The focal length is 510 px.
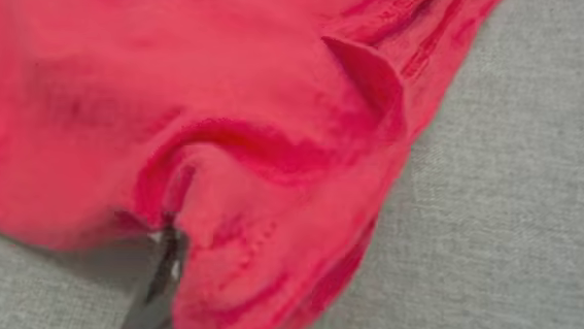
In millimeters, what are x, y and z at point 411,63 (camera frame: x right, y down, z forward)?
(38, -33, 180)

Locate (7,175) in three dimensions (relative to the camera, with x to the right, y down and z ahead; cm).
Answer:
(-9.2, 0.3, 15.3)

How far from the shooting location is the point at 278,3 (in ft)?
0.636

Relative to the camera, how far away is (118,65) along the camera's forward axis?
13.2 centimetres

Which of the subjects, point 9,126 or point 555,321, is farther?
point 9,126

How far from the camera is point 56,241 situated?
0.135 m

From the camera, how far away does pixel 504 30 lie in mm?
201

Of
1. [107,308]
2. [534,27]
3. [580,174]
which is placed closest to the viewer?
[107,308]

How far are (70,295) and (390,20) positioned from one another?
0.138 meters

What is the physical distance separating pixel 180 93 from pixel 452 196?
0.270 ft

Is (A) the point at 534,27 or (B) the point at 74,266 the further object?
(A) the point at 534,27

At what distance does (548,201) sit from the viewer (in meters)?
0.155

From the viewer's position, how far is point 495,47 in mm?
195

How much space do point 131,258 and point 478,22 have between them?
5.81 inches

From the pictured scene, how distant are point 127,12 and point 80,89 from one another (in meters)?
0.041

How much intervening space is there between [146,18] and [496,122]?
0.369ft

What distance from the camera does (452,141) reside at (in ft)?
0.550

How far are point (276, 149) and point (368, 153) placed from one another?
26 millimetres

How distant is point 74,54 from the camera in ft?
0.454

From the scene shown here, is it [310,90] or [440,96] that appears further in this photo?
[440,96]

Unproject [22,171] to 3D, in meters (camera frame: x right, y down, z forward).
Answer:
(-0.086, 0.002, 0.151)

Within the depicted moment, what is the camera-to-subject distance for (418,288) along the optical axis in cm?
13.8

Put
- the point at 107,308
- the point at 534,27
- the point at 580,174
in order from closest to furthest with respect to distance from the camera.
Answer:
the point at 107,308, the point at 580,174, the point at 534,27
